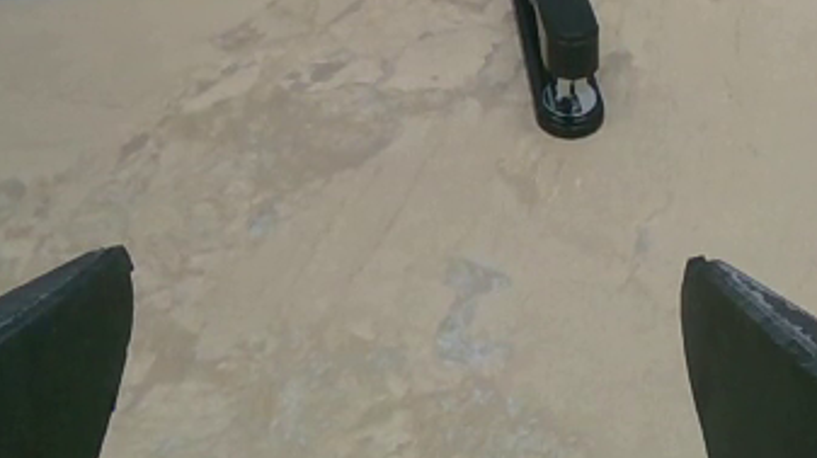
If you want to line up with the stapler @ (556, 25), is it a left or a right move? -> Right, judging by the image.
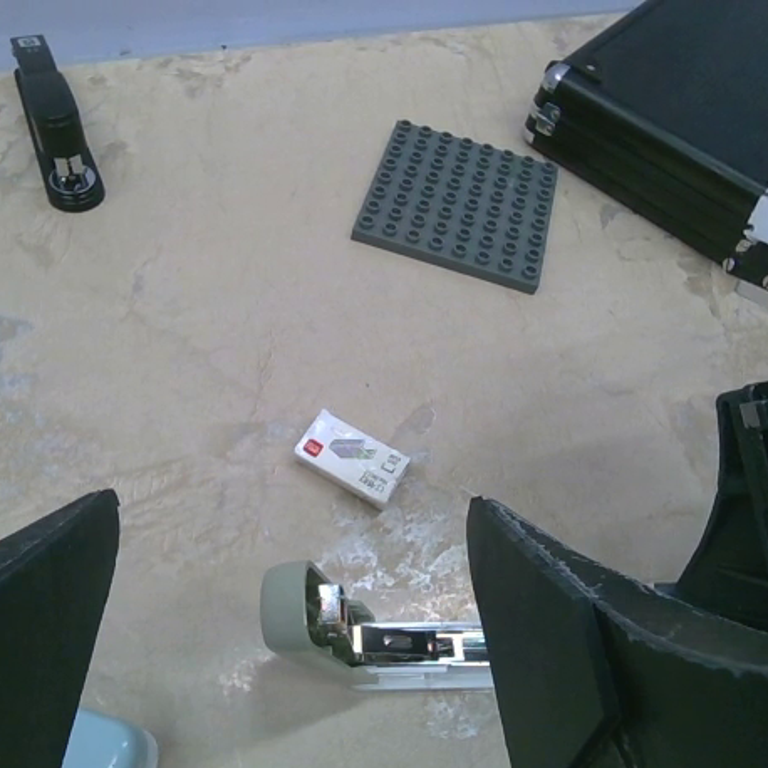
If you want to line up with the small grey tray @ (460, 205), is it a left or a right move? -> Right, judging by the image.
